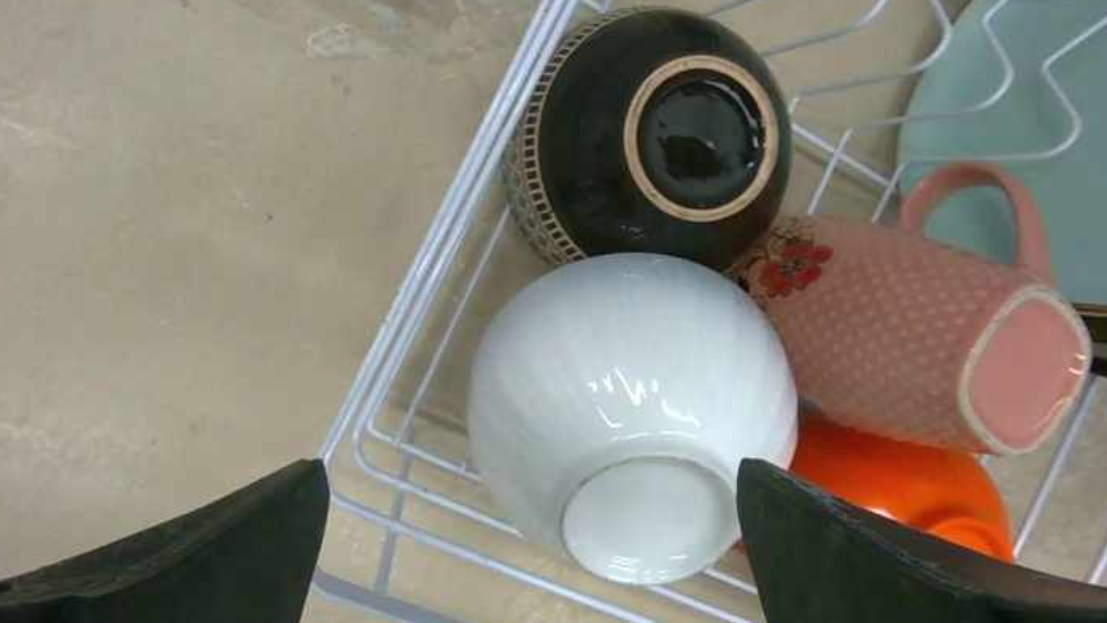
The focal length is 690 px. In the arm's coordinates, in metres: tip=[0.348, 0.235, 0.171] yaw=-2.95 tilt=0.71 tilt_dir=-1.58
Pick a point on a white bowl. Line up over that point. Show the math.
White bowl: at (634, 391)
Spot straight below the gripper: (490, 404)
Offset right in the picture: about 0.040 m
Offset up in the picture: about 0.007 m
Picture right, in the arm's axes = (cos(yaw), sin(yaw)) = (cos(-2.95), sin(-2.95)) = (-0.982, -0.190)
Picture up, in the arm's axes = (-sin(yaw), cos(yaw)) = (0.190, -0.982)
Move = offset right * picture right + offset up * picture up = 0.040 * (-0.982, -0.190) + 0.007 * (0.190, -0.982) = (-0.038, -0.014) m
New position = tip + move = (0.348, 0.235) + (-0.038, -0.014) = (0.310, 0.221) m
Length of the move = sqrt((-0.038)^2 + (-0.014)^2) = 0.040 m
Already lined up (within 0.02 m)? 0.040 >= 0.02, so no
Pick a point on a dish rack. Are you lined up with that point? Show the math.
Dish rack: at (396, 448)
Spot straight below the gripper: (490, 404)
Offset right in the picture: about -0.031 m
Offset up in the picture: about -0.035 m
Picture right, in the arm's axes = (cos(yaw), sin(yaw)) = (cos(-2.95), sin(-2.95)) = (-0.982, -0.190)
Picture up, in the arm's axes = (-sin(yaw), cos(yaw)) = (0.190, -0.982)
Move = offset right * picture right + offset up * picture up = -0.031 * (-0.982, -0.190) + (-0.035) * (0.190, -0.982) = (0.024, 0.040) m
New position = tip + move = (0.348, 0.235) + (0.024, 0.040) = (0.372, 0.275) m
Length of the move = sqrt(0.024^2 + 0.040^2) = 0.047 m
Lined up (within 0.02 m)? 0.047 >= 0.02, so no
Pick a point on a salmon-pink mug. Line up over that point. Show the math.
Salmon-pink mug: at (933, 336)
Spot straight below the gripper: (490, 404)
Offset right in the picture: about 0.130 m
Offset up in the picture: about 0.022 m
Picture right, in the arm's axes = (cos(yaw), sin(yaw)) = (cos(-2.95), sin(-2.95)) = (-0.982, -0.190)
Picture up, in the arm's axes = (-sin(yaw), cos(yaw)) = (0.190, -0.982)
Move = offset right * picture right + offset up * picture up = 0.130 * (-0.982, -0.190) + 0.022 * (0.190, -0.982) = (-0.123, -0.046) m
New position = tip + move = (0.348, 0.235) + (-0.123, -0.046) = (0.225, 0.189) m
Length of the move = sqrt((-0.123)^2 + (-0.046)^2) = 0.131 m
Already lined up (within 0.02 m)? 0.131 >= 0.02, so no
